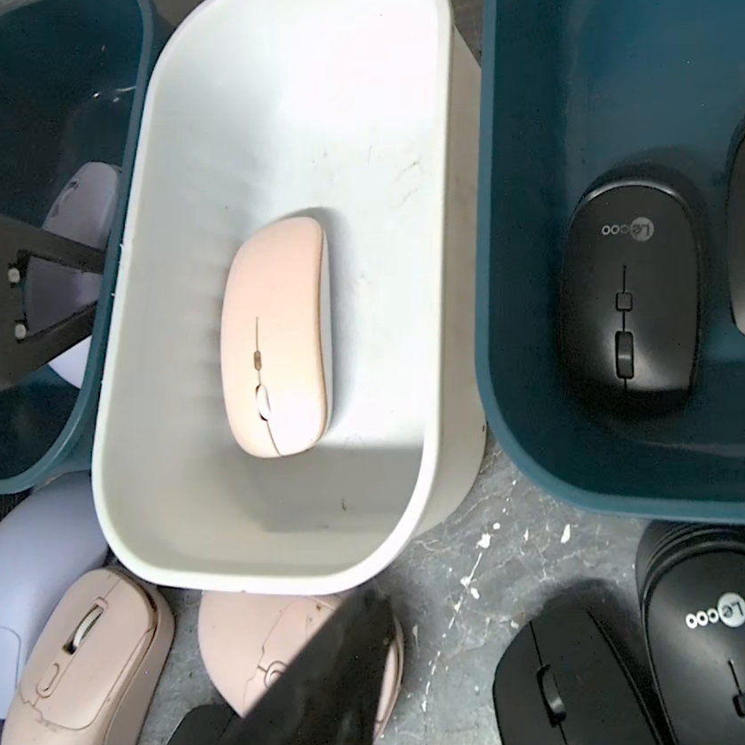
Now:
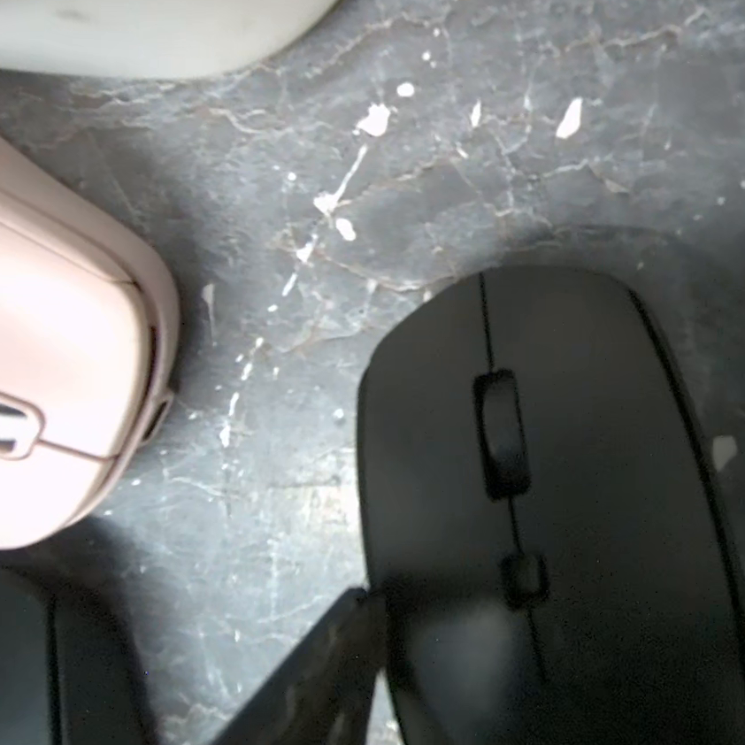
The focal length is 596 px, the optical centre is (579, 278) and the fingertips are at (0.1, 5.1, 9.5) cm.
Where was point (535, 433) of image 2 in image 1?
[564, 691]
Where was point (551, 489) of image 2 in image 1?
[574, 714]
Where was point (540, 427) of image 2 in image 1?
[565, 687]
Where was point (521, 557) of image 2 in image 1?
out of view
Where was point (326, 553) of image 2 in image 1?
out of view
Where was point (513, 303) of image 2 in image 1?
[546, 629]
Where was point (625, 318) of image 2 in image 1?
[593, 631]
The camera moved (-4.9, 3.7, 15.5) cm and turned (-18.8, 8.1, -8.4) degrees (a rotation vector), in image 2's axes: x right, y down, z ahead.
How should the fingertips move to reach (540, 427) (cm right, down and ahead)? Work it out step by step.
Match in image 1: (565, 687)
Lens distortion: small
Corrected for the turn = (565, 687) rotated by (18.8, -8.1, 8.4) degrees = (448, 439)
Shift in x = 448 − 540 = -92 px
Pixels from centre = 448 − 579 = -131 px
Depth = (focal length × move right − pixels from centre × move ahead) / shift = (596 × (-4.9) − (-131) × 15.5) / (-92) = (-2920.4 − (-2030.5)) / (-92) = -889.9 / (-92) = 9.7 cm
Right of the camera = (x − centre x) × depth / focal length = (540 − 579) × 9.7 / 596 = -0.6 cm
Down from the camera = (y − centre y) × depth / focal length = (427 − 278) × 9.7 / 596 = 2.4 cm
From the fingertips = (right, down, depth) − fingertips = (-0.6, 2.4, 9.7) − (0.1, 5.1, 9.5) = (-0.7, -2.7, 0.2) cm
Between the fingers? no
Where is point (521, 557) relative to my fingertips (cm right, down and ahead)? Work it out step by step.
Match in image 1: out of view, so can't triangulate
Depth by eye ≈ 8.4 cm
Right of the camera ≈ -0.8 cm
Down from the camera ≈ 3.7 cm
From the fingertips = (right, down, depth) − fingertips = (-0.8, 3.7, 8.4) − (0.1, 5.1, 9.5) = (-0.9, -1.4, -1.1) cm
Between the fingers? maybe
